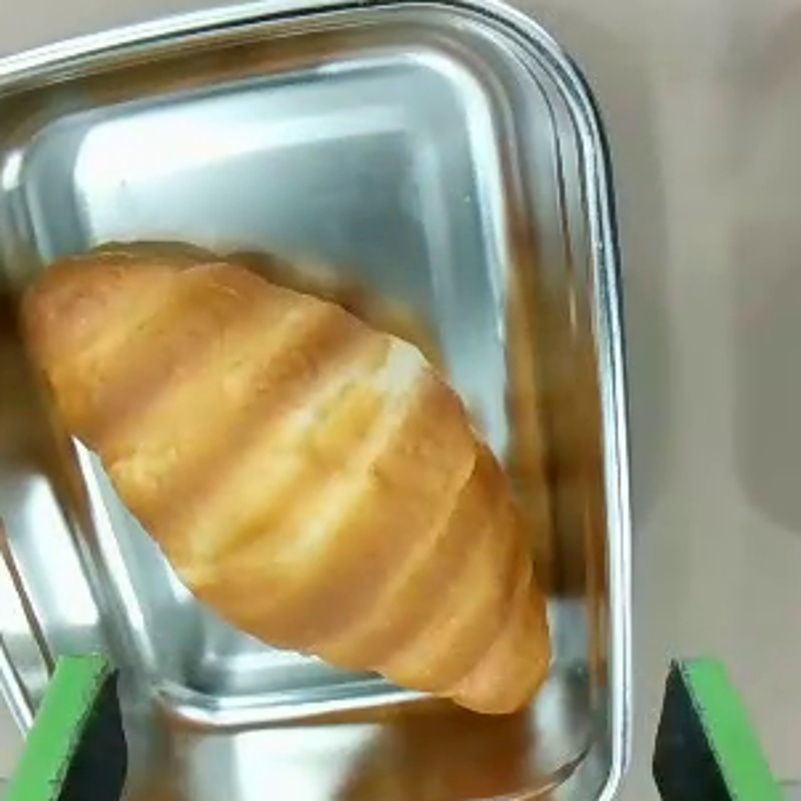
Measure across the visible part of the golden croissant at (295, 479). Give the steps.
Physical size ≈ 6.5 cm
Edge pixels: (177, 572), (433, 371)
Apparent size = √((433 − 177)² + (572 − 371)²) = 325 px
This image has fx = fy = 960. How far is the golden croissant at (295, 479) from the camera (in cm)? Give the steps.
Distance from the camera = focal length × physical size / apparent size = 960 × 6.5 / 325 = 19.2 cm
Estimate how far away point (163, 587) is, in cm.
23.6
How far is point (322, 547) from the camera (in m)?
0.179
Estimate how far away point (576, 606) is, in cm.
21.6
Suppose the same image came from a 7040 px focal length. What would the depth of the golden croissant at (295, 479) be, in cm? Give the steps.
Distance from the camera = focal length × physical size / apparent size = 7040 × 6.5 / 325 = 140.8 cm
